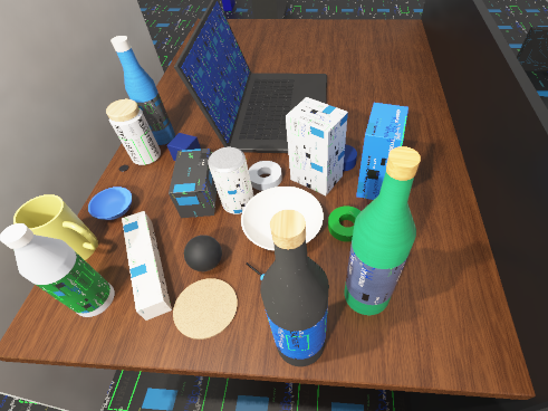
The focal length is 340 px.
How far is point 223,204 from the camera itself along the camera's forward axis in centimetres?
67.7

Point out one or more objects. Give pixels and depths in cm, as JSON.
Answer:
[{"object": "bottle", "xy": [143, 92], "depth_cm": 75.1}, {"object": "bowl", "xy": [275, 202], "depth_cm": 67.9}, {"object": "box", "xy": [193, 184], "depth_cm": 64.6}]

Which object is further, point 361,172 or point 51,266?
point 361,172

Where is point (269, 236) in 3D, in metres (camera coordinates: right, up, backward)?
(-0.007, -0.059, -0.638)

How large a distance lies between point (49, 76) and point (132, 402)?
1009 mm

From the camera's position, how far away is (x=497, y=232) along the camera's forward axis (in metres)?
0.56

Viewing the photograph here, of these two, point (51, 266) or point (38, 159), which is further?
point (38, 159)

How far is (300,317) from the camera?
34.1 cm

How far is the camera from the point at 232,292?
0.57m

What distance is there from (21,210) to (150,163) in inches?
10.58

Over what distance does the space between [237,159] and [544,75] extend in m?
2.55

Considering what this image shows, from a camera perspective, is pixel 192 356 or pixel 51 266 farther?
pixel 192 356

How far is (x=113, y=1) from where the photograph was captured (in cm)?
118.4

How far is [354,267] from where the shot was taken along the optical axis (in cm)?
44.7

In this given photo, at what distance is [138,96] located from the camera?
0.76 metres

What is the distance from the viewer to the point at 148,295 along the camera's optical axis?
0.55m

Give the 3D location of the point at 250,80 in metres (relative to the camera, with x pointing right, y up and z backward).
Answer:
(-0.063, 0.350, -0.986)

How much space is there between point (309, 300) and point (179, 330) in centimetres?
29.2
